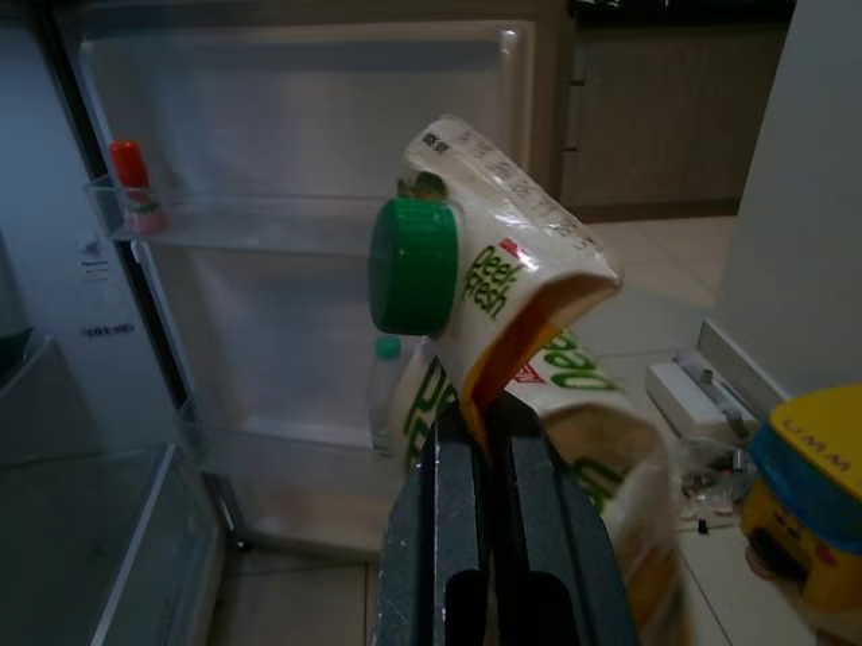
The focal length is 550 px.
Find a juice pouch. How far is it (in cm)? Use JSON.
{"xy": [482, 265], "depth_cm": 9.7}
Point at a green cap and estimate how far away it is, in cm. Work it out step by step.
Location: (414, 241)
Edge pixels: (413, 199), (413, 334)
Size in pixels = 334 - 199 = 135 px
Actual size ≈ 2.7 cm
Distance = focal length × actual size / size in pixels = 550 × 2.7 / 135 = 11.0 cm
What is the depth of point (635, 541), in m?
0.106
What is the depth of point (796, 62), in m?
0.983
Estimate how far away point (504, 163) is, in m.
0.117
